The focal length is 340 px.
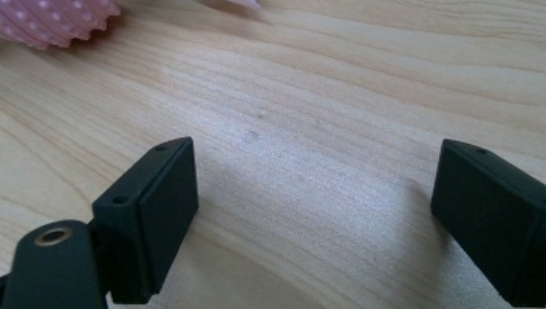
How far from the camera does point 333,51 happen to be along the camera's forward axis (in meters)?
0.131

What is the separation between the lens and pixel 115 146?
116mm

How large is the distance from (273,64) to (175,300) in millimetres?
87

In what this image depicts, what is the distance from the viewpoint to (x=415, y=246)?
0.096 meters

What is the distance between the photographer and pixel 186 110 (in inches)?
4.78

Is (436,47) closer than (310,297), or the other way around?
(310,297)

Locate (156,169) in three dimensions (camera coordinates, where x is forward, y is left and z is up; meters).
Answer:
(0.073, 0.025, -0.003)

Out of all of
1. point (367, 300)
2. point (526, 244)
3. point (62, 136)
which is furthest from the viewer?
point (62, 136)

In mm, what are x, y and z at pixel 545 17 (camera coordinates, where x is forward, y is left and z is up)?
(135, -115, 58)

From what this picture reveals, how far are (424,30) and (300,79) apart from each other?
58mm

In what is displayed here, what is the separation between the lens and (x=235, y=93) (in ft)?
0.407

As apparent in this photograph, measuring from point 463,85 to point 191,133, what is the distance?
0.101m

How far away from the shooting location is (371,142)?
4.41 inches

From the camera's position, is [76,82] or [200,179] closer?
[200,179]

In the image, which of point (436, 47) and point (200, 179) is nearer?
point (200, 179)

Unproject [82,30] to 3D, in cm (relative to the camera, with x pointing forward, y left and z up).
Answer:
(12.4, 6.9, 4.5)

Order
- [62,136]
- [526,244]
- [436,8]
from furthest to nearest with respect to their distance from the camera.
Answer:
1. [436,8]
2. [62,136]
3. [526,244]

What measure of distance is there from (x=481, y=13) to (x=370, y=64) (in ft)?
0.192

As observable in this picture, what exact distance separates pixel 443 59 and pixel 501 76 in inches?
0.87

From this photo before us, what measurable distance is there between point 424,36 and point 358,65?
33 millimetres

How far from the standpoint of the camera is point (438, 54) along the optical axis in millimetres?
128

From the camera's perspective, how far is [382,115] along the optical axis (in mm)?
117

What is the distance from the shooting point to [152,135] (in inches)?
4.62
